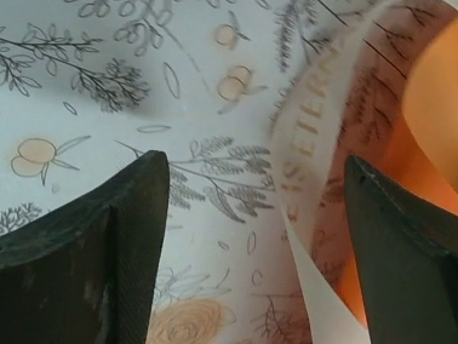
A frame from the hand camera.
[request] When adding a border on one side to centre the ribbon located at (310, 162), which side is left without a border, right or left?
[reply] left
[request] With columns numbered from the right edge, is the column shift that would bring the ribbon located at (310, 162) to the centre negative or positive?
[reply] positive
